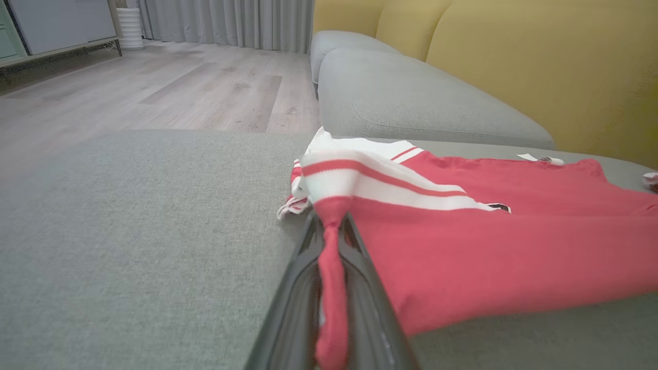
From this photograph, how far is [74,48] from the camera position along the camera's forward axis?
5.427ft

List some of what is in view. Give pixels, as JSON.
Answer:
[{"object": "red garment", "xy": [462, 247]}]

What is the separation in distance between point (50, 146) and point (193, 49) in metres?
2.345

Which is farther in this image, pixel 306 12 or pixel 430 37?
pixel 306 12

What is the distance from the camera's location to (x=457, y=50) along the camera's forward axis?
1.147 meters

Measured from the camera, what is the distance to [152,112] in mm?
1257

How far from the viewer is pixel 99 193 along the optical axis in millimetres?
218

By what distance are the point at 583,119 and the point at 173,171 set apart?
0.891 metres

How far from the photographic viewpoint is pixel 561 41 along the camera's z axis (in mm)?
662

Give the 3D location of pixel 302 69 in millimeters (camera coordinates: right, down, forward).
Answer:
(-253, -1235, 2437)

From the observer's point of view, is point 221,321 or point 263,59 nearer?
point 221,321

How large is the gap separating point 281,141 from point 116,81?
6.346 ft

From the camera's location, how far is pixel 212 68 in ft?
6.958

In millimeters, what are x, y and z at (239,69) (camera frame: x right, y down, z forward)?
(-773, -1100, 2170)

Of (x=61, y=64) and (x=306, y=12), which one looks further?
(x=306, y=12)

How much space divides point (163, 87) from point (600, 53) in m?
2.028

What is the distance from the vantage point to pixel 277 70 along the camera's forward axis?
2.296m

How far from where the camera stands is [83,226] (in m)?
0.185
